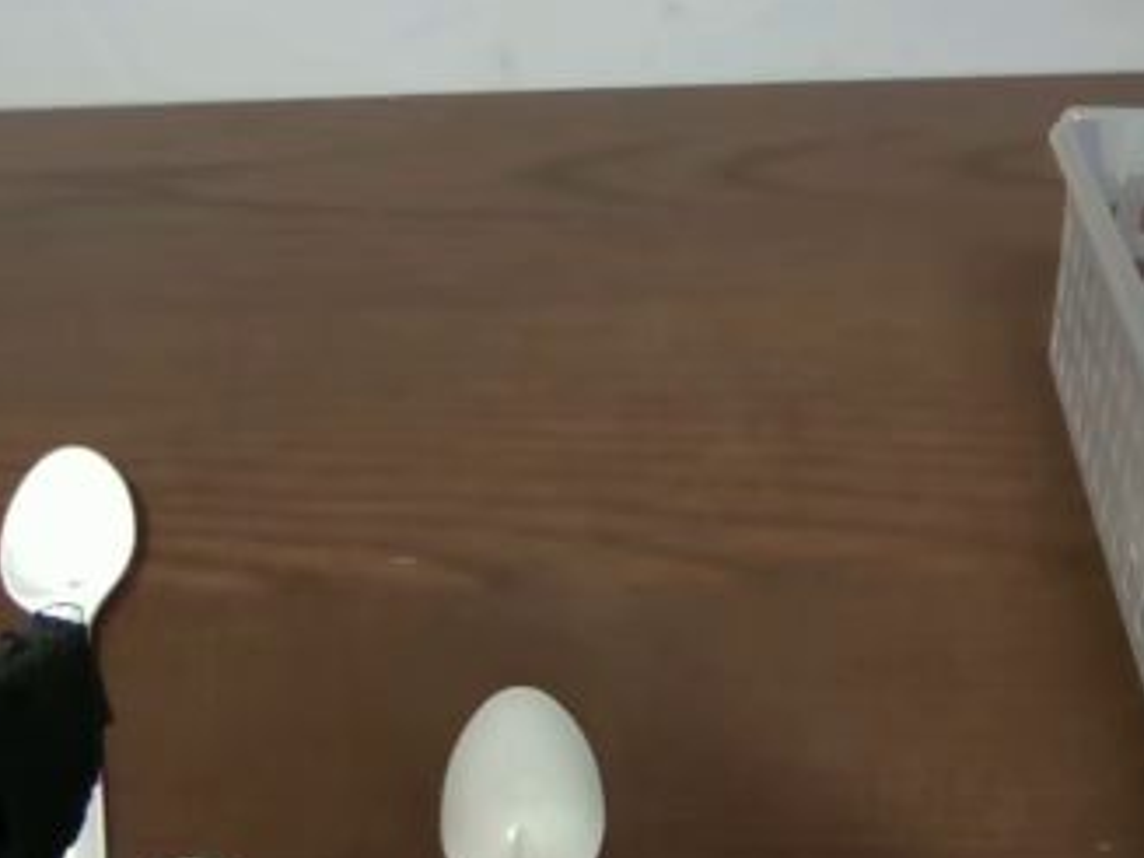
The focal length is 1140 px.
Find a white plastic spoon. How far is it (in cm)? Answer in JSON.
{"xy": [523, 789], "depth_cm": 26.7}
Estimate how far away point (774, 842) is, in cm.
25.7
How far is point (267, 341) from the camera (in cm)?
42.8
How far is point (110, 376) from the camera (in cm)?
41.1
